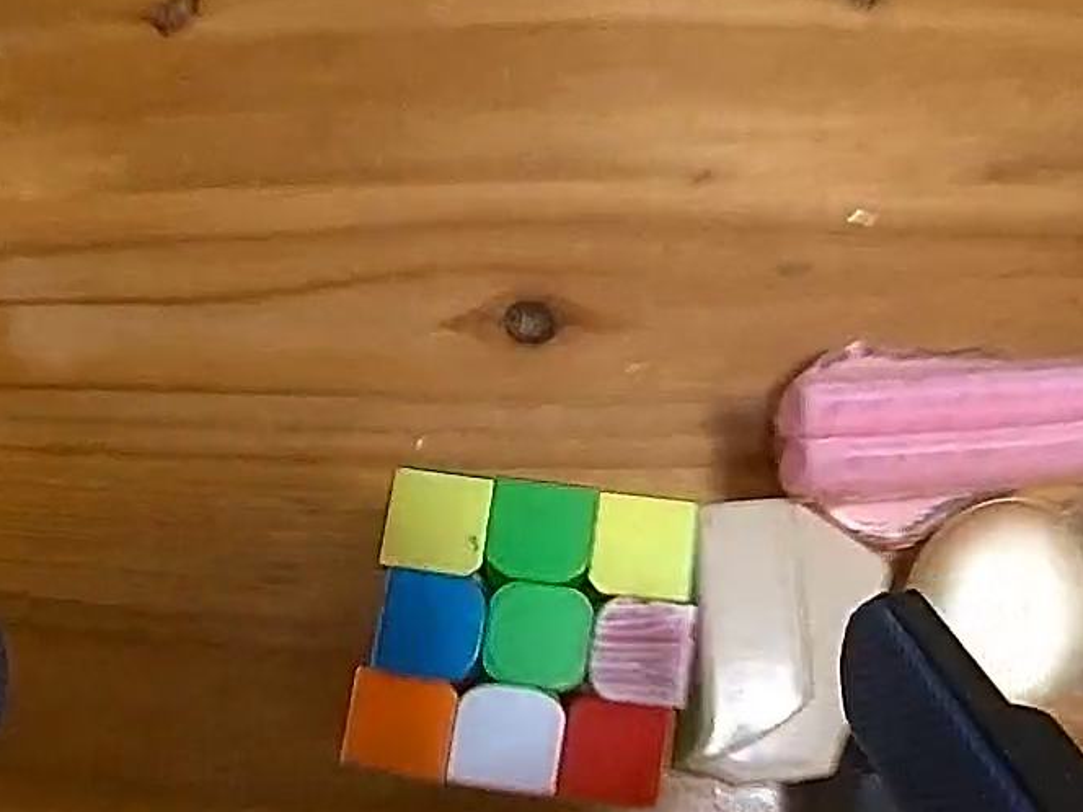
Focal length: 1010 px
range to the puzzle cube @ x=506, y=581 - 16.5 cm
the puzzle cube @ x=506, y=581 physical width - 5.3 cm
